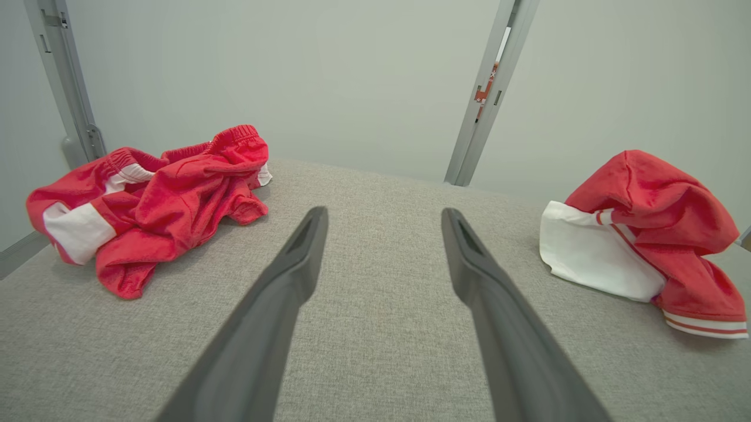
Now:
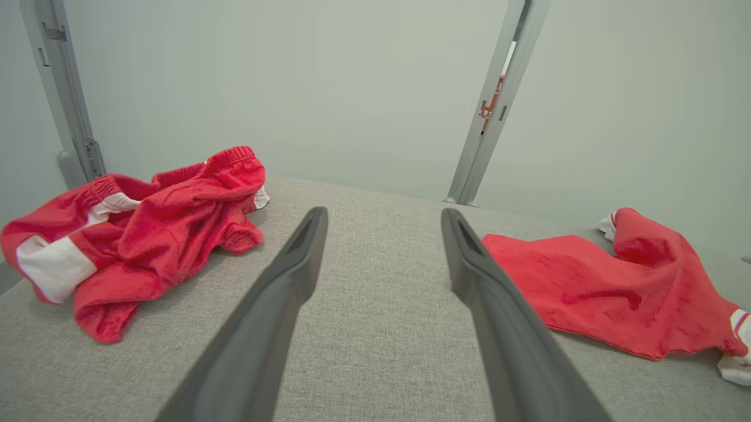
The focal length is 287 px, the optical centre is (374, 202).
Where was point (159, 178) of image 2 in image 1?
[168, 155]
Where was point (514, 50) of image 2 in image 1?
[508, 36]
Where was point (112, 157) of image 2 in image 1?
[114, 144]
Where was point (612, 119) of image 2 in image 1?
[604, 103]
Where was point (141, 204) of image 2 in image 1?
[155, 175]
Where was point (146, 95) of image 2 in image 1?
[147, 82]
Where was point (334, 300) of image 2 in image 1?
[335, 264]
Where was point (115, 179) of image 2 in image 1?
[130, 152]
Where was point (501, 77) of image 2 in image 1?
[495, 64]
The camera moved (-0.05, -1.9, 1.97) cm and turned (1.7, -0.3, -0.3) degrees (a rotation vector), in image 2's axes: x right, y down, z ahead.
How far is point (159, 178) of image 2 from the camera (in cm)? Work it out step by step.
Same point in image 1: (168, 155)
Lens distortion: small
Without the rotation = (168, 155) rotated by (-1.7, 0.3, 0.3) degrees = (171, 163)
Parallax in y = 163 - 178 = -15 px
Pixels from centre = 163 - 202 = -39 px
Depth = (focal length * move down - pixels from centre * move ahead) / parallax = (287 * (-1.9) - (-39) * 1.97) / (-15) = (-545.3 - (-76.83)) / (-15) = -468.47 / (-15) = 31.2 cm
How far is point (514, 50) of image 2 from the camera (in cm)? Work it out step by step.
Same point in image 1: (508, 36)
Lens distortion: small
Without the rotation = (508, 36) rotated by (-1.7, 0.3, 0.3) degrees = (508, 47)
Parallax in x = 508 - 514 = -6 px, too small to triangulate
Depth ≈ 61.9 cm
